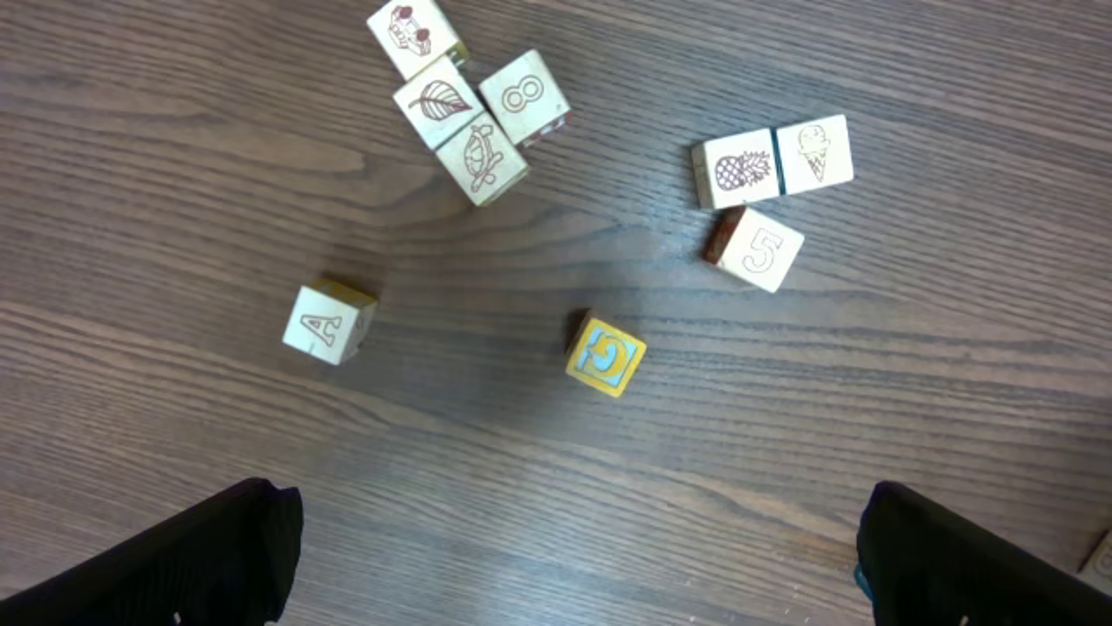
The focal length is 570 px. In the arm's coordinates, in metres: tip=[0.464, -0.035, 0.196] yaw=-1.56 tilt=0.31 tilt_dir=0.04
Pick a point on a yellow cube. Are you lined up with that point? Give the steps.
Yellow cube: at (608, 350)
Where the gripper would land: (559, 322)
Offset right in the picture ~ 0.023 m
Offset up in the picture ~ -0.008 m
Picture right, in the arm's axes = (cos(yaw), sin(yaw)) = (cos(-1.56), sin(-1.56)) = (0.011, -1.000)
Picture up, in the arm's axes = (-sin(yaw), cos(yaw)) = (1.000, 0.011)
Move = offset right * picture right + offset up * picture up = 0.023 * (0.011, -1.000) + (-0.008) * (1.000, 0.011) = (-0.008, -0.023) m
Target = tip + move = (0.464, -0.035) + (-0.008, -0.023) = (0.456, -0.058) m
Distance to move = sqrt((-0.008)**2 + (-0.023)**2) = 0.024 m
Lined up (within 0.02 m)? 0.024 >= 0.02, so no
